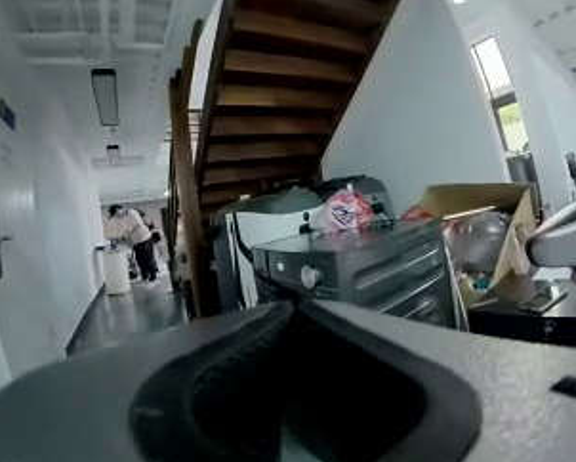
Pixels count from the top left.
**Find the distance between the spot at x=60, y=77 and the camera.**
The depth is 2.12 meters.

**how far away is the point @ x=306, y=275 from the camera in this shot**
Roughly 0.86 meters from the viewpoint.

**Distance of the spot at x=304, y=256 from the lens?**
Somewhere near 0.87 meters.

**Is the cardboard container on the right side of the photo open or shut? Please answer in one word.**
Open

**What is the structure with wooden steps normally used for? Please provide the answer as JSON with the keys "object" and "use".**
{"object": "staircase", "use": "walking between floors of a building"}

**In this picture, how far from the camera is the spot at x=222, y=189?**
2.72 meters.

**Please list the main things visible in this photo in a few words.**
Staircase, dark cabinet, plastic bag, cardboard box, person, window, ceiling lights

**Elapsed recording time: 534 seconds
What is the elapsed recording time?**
The elapsed recording time is 534 seconds.

